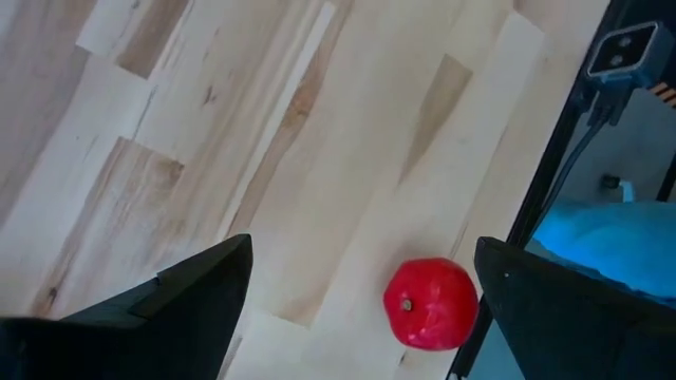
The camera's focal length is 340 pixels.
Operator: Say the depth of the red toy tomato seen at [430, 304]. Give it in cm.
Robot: 22.8 cm
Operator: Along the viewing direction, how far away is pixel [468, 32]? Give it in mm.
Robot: 288 mm
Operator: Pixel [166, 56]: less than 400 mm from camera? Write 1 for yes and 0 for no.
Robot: 1
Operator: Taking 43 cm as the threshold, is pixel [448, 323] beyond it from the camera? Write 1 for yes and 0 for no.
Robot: 0
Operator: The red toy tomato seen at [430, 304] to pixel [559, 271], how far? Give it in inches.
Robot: 6.2 in
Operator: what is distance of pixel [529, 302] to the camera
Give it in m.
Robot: 0.083 m
